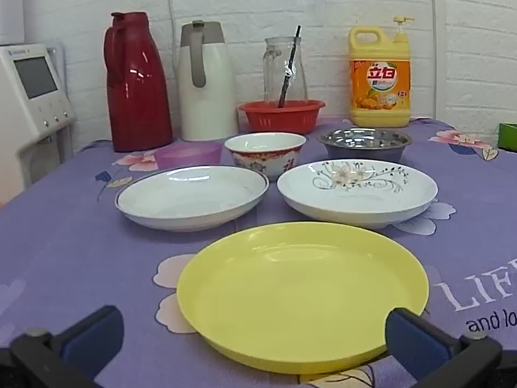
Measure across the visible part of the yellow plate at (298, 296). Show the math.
True size ≈ 17.3 cm
Edges: (177, 298), (427, 298)
Size in pixels = 427 - 177 = 250 px
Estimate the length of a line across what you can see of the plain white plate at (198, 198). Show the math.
True size ≈ 16.9 cm
Edges: (117, 208), (267, 189)
Size in pixels = √((267 - 117)² + (208 - 189)²) = 151 px
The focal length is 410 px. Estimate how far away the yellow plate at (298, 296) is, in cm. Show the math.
Depth = focal length × true size / size in pixels = 410 × 17.3 / 250 = 28.4 cm
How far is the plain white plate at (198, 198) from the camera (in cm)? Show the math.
Depth = focal length × true size / size in pixels = 410 × 16.9 / 151 = 45.9 cm
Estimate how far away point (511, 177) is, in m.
0.52
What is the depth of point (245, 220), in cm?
43.2
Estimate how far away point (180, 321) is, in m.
0.28
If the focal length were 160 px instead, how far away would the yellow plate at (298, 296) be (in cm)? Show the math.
Depth = focal length × true size / size in pixels = 160 × 17.3 / 250 = 11.1 cm
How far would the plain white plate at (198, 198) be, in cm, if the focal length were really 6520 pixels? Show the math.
Depth = focal length × true size / size in pixels = 6520 × 16.9 / 151 = 729.7 cm
